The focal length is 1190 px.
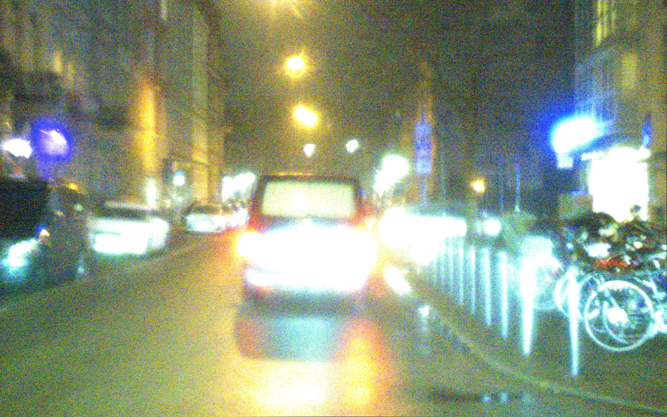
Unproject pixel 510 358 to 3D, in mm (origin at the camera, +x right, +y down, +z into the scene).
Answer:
(1793, 1527, 11885)

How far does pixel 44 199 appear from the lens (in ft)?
70.2

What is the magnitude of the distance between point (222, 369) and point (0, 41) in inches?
994

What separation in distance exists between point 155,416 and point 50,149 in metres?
32.5

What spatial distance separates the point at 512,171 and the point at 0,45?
29632 mm

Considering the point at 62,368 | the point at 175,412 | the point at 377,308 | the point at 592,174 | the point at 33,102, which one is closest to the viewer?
the point at 175,412

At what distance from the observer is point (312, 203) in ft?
54.0

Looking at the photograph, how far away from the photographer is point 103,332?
14023mm

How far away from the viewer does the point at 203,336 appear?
1350cm

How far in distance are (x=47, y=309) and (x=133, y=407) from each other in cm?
850

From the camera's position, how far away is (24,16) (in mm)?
37162

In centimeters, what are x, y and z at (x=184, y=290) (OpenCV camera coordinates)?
(-251, 146, 2042)

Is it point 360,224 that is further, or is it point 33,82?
point 33,82

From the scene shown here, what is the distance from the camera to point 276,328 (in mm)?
14426

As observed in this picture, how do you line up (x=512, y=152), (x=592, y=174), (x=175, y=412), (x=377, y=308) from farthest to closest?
(x=512, y=152), (x=592, y=174), (x=377, y=308), (x=175, y=412)

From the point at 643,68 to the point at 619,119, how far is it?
6.07 ft

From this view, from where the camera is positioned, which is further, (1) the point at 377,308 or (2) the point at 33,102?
(2) the point at 33,102

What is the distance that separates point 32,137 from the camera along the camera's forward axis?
37409mm

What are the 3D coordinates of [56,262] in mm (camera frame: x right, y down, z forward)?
(-4562, 958, 19768)

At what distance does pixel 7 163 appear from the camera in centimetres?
3507

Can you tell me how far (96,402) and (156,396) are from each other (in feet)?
2.02

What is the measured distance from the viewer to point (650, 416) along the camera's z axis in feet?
28.3
